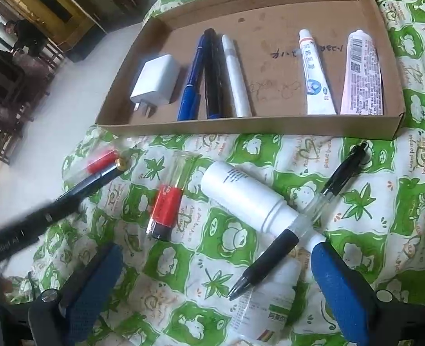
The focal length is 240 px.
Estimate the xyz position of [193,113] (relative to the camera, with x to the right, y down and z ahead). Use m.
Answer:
(-0.019, -0.059, 0.231)

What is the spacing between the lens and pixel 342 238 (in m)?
0.136

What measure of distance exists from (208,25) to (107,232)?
0.290 m

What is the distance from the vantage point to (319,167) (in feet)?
0.538

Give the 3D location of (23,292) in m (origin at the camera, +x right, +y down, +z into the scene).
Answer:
(-0.285, 0.176, 0.242)

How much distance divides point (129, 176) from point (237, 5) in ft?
0.850

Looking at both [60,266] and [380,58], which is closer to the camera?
[380,58]

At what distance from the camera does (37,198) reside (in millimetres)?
1517

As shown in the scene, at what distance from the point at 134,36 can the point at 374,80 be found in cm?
202.1

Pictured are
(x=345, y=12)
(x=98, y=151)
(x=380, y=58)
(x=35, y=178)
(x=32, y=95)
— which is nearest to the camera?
(x=380, y=58)

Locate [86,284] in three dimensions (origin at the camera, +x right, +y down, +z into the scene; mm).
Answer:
(-45, 39, 70)

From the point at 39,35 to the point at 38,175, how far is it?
1.871 m

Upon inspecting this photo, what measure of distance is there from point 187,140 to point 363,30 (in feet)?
0.714

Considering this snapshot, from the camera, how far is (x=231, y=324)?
12.5 centimetres

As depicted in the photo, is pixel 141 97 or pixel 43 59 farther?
pixel 43 59

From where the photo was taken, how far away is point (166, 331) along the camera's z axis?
0.512 feet

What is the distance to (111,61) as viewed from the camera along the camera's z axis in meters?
1.703

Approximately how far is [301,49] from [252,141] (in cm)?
10.1

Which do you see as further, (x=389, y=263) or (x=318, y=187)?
(x=318, y=187)

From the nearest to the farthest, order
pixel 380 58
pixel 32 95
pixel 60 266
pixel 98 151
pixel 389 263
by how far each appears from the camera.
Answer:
pixel 389 263 → pixel 380 58 → pixel 60 266 → pixel 98 151 → pixel 32 95

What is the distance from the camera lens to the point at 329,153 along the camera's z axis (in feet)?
0.539

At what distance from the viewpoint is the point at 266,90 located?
0.674 ft

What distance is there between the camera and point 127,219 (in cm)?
22.0
